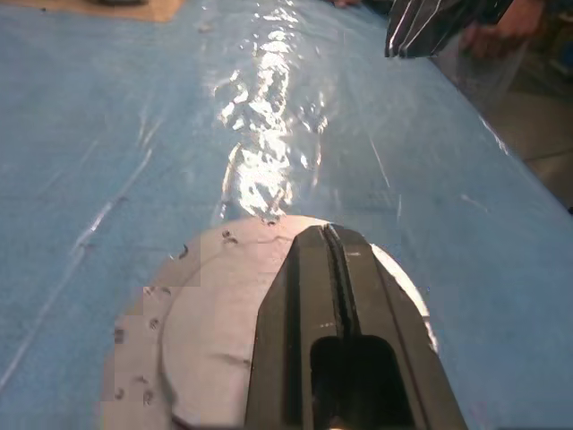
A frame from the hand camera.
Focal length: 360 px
Prompt: I want to know how far pixel <500, 365> is from the camera. [centimetres]
Response: 15.2 centimeters from the camera.

Prompt: I want to know how far pixel <448, 291> is from the camera. [centimetres]
Response: 17.9 centimeters from the camera.

Prompt: I want to know how far pixel <5, 349> is from the camera. [centimetres]
Response: 13.2 centimeters from the camera.

Prompt: I want to know how far pixel <298, 272> is from the camera. [centimetres]
Response: 7.0 centimeters from the camera.

Prompt: I want to know how far pixel <192, 347> is from the camera. [centimetres]
Response: 9.6 centimeters from the camera.

Prompt: I want to know how far pixel <89, 238> is from the camera. [centimetres]
Response: 17.6 centimeters from the camera.

